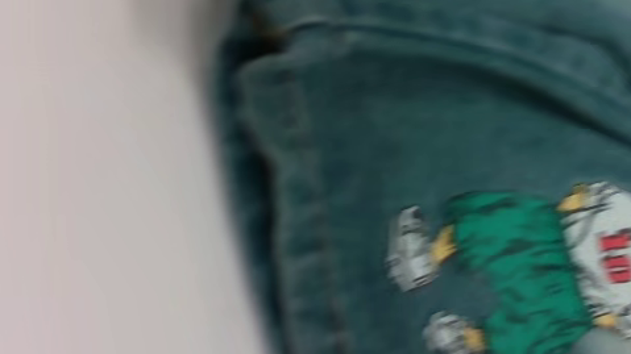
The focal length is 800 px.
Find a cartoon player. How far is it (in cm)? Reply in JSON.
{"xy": [577, 265], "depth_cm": 27.7}
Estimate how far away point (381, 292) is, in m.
0.22
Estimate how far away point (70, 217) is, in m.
0.17
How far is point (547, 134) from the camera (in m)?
0.27
